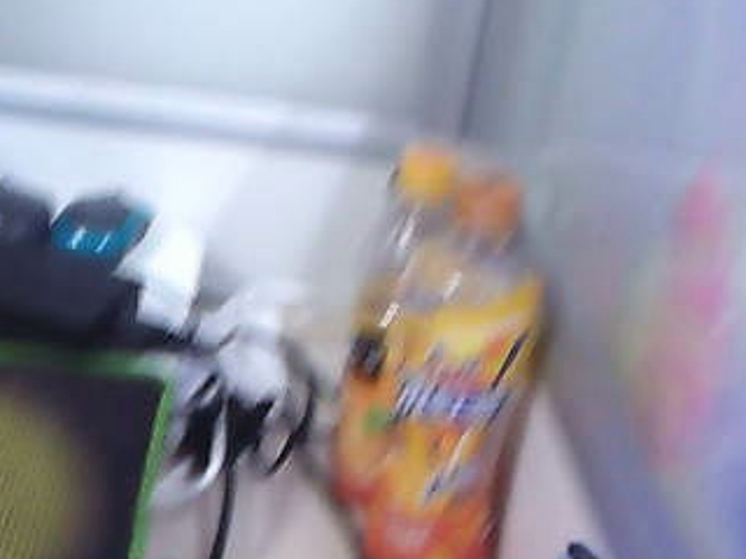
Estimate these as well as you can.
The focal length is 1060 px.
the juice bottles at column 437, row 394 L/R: right
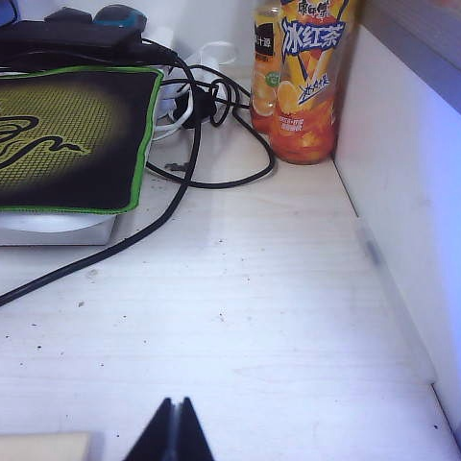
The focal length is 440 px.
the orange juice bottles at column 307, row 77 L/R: right
